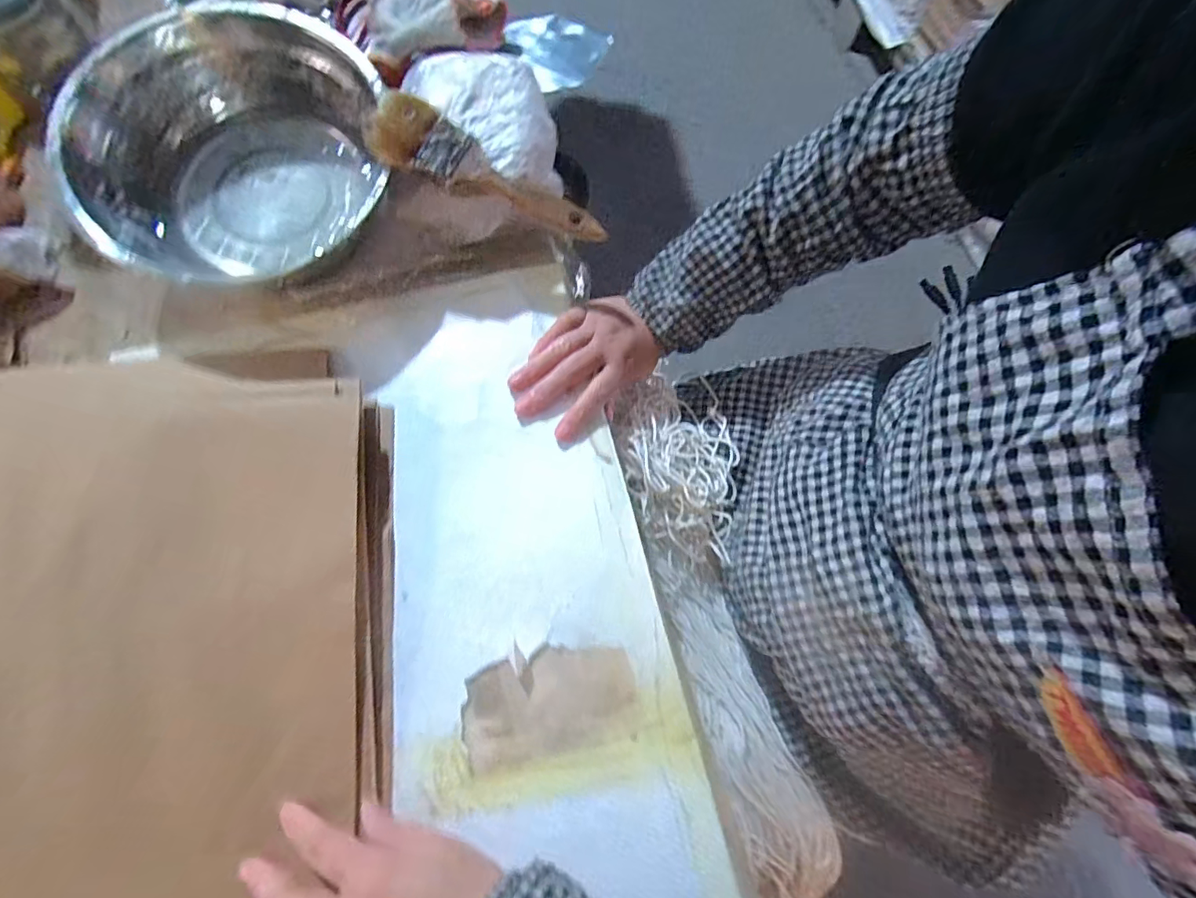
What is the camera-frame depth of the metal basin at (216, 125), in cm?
43.9
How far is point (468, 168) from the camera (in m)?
0.38
